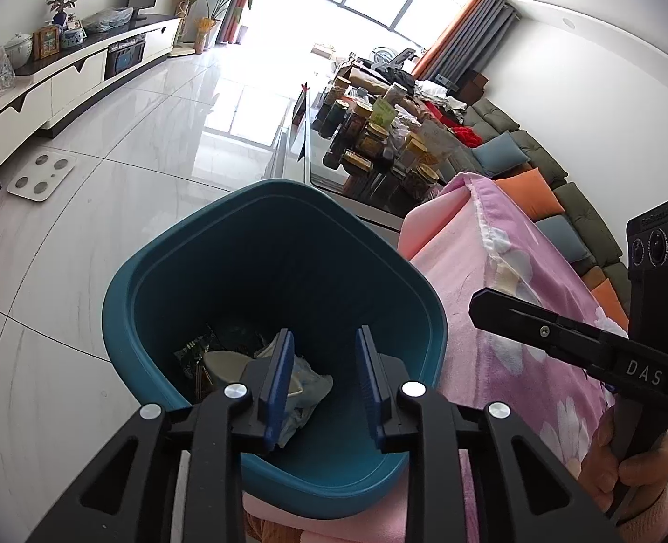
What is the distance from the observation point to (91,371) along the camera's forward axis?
0.491 m

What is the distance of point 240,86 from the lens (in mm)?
1752

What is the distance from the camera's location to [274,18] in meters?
2.780

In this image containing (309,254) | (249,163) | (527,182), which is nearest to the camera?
(309,254)

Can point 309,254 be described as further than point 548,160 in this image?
No

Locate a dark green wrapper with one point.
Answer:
(193,349)

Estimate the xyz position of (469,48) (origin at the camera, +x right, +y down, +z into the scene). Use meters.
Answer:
(1.576, -2.514, 2.247)

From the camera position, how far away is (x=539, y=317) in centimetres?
10.8

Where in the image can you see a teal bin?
[144, 298]

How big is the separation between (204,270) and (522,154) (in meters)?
2.194

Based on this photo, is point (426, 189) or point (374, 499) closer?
point (374, 499)

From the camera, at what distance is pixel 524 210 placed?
1477 millimetres

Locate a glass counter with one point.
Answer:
(368,195)

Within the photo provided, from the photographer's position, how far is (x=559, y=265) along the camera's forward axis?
324mm

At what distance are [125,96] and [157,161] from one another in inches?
29.87

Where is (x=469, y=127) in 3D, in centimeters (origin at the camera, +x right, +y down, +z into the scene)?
(124.0, -128.4, 214.9)

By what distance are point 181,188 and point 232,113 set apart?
0.800m

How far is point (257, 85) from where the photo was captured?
6.192 feet

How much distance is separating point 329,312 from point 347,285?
0.036 m

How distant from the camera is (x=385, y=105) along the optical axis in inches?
36.60
